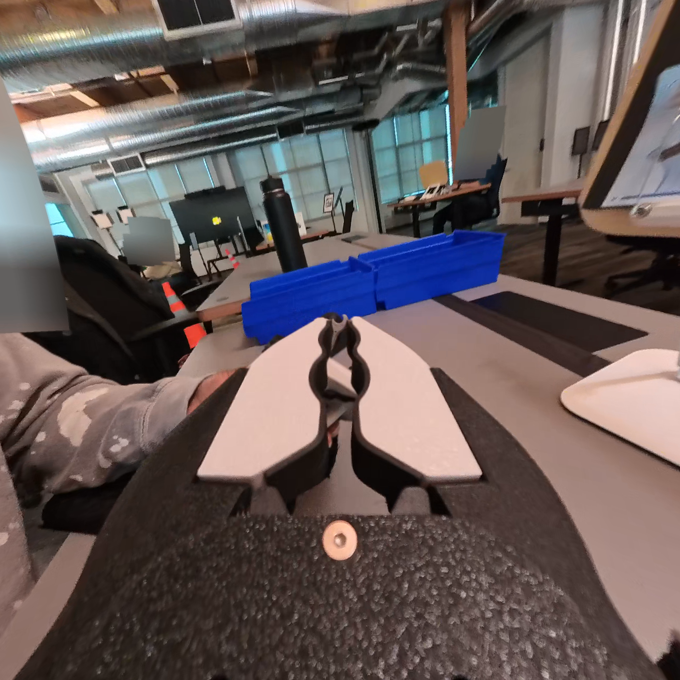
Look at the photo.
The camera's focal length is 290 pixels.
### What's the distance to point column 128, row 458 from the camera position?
approximately 28.1 cm

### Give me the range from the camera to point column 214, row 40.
approximately 276.7 cm

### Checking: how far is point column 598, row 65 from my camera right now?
approximately 366.2 cm

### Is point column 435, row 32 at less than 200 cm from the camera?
no

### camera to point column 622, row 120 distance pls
approximately 26.3 cm

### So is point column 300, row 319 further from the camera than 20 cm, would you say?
yes

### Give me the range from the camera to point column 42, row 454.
approximately 29.7 cm

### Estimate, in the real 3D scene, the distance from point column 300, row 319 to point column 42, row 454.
approximately 41.2 cm

